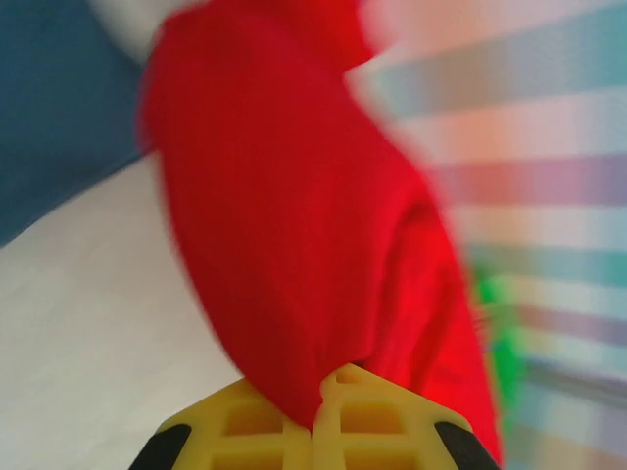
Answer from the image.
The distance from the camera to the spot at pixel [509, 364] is 89.3 cm.
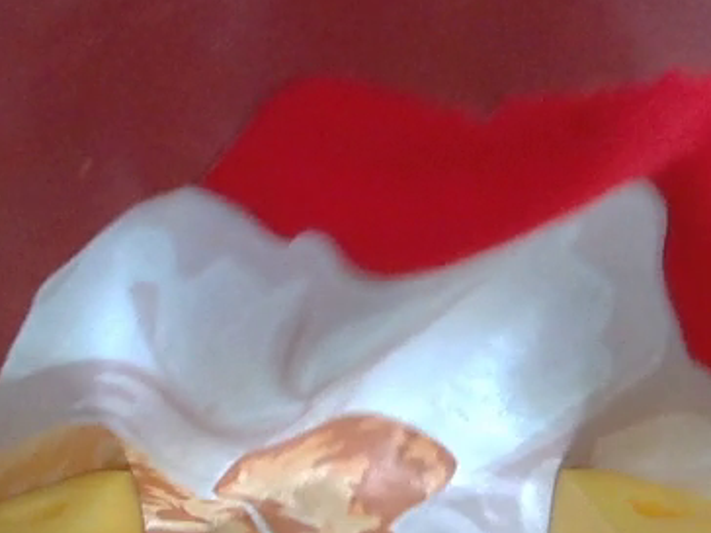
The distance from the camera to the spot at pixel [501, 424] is 8.7 cm.
